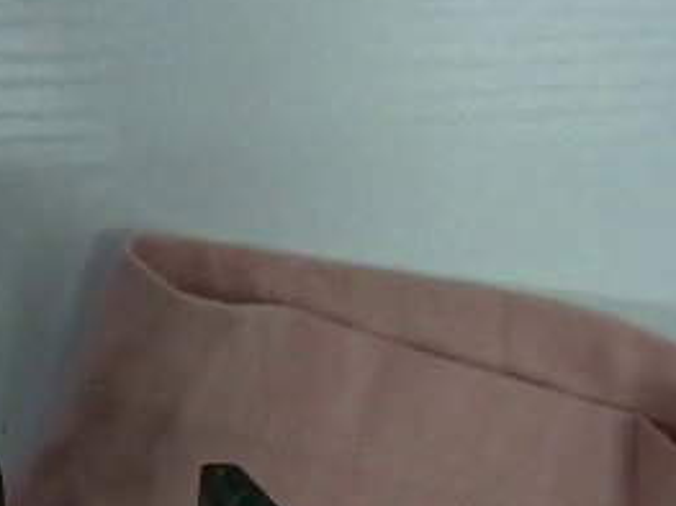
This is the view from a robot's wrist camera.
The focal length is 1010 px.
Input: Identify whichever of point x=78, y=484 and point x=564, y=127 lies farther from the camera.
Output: point x=564, y=127
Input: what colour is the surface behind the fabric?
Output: It's a pale, slightly bluish white.
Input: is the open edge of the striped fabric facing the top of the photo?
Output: Yes, but it's plain, not striped.
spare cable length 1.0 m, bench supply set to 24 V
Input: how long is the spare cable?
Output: 1.0 m
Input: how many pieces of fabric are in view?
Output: There is one piece of fabric.
